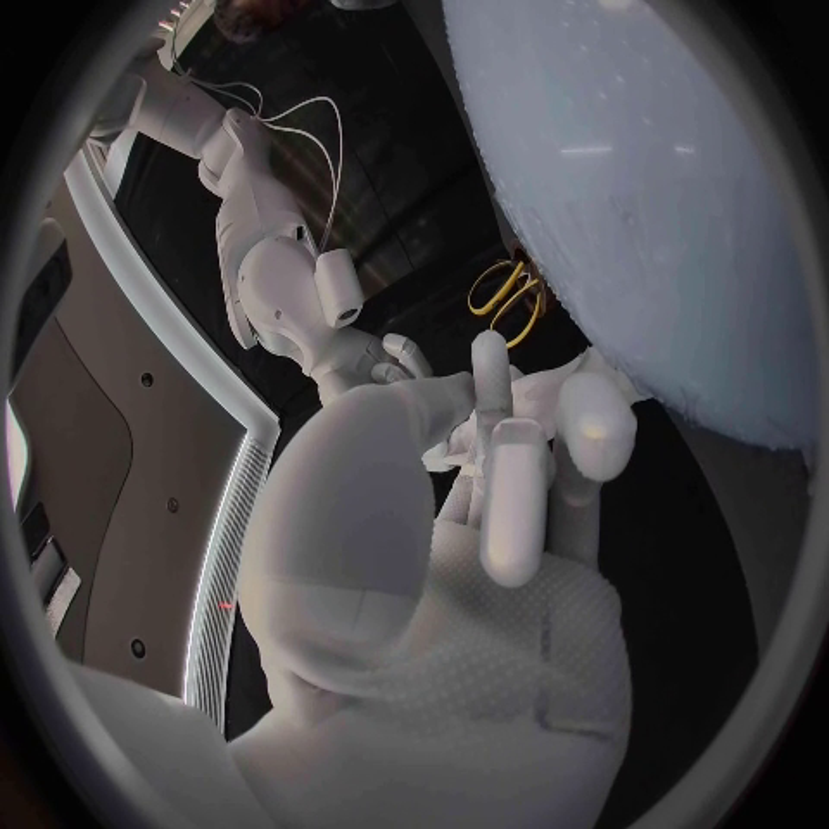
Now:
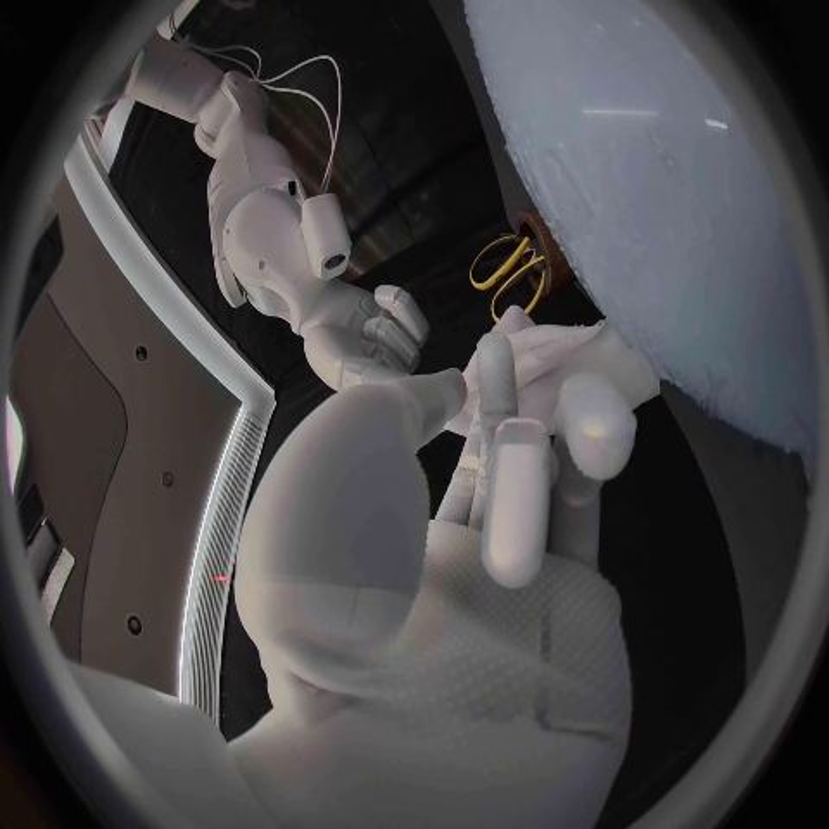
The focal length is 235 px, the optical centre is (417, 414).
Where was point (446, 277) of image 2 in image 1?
[446, 301]
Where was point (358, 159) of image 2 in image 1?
[357, 190]
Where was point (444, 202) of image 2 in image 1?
[442, 228]
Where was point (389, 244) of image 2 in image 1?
[389, 271]
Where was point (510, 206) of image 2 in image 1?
[504, 231]
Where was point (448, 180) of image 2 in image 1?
[444, 206]
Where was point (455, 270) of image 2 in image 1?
[454, 293]
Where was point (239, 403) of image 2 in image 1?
[244, 430]
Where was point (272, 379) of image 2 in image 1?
[276, 406]
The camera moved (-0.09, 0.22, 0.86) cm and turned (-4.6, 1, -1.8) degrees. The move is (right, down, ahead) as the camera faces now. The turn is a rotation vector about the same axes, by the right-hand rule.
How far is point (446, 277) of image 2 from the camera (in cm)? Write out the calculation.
In image 1: (446, 301)
Lens distortion: too large to triangulate
Depth: about 91.4 cm
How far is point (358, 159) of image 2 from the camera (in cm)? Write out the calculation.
In image 1: (357, 190)
Lens distortion: too large to triangulate
Depth: about 69.9 cm
